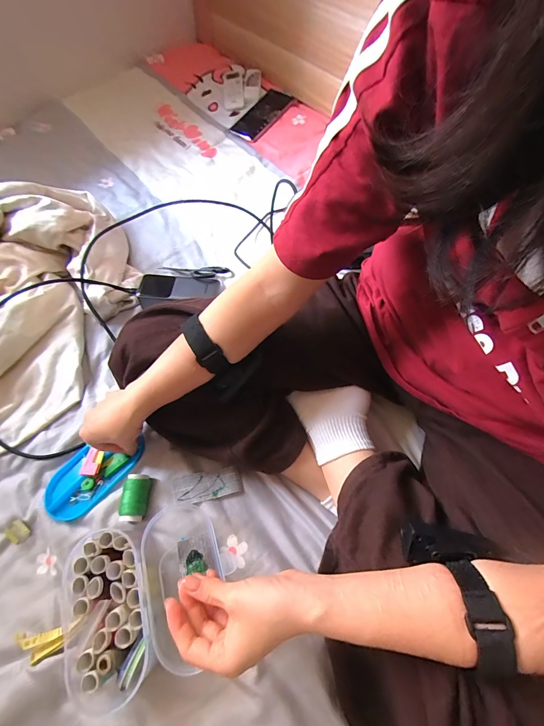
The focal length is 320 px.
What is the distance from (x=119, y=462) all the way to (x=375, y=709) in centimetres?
37.5

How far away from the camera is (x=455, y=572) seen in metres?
0.247

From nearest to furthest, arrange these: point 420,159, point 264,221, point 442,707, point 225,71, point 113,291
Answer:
point 420,159, point 442,707, point 113,291, point 264,221, point 225,71

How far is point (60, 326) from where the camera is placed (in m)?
0.500

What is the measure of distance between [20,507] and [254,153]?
2.528 ft

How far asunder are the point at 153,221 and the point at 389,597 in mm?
687

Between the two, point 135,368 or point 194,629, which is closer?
point 194,629

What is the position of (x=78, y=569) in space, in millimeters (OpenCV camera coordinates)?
(-202, 215, 330)

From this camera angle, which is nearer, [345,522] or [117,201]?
[345,522]

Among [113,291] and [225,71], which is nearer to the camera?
[113,291]

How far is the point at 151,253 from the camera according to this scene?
0.605 m

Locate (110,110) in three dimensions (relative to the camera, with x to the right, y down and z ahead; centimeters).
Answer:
(-39.5, -61.8, 77.4)

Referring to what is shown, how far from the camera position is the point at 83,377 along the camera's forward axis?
1.577 ft

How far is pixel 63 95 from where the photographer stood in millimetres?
743

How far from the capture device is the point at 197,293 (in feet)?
1.681

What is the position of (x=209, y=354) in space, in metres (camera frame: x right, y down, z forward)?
(-0.064, -0.009, 0.324)

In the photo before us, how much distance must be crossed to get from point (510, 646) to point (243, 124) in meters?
0.944

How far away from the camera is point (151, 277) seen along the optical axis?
527 mm

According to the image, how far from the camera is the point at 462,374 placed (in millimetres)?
312

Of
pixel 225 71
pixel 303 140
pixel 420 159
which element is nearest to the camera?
pixel 420 159

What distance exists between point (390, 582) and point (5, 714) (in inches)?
15.83

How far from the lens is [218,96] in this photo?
0.762 metres

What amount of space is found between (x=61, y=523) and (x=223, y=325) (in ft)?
1.109
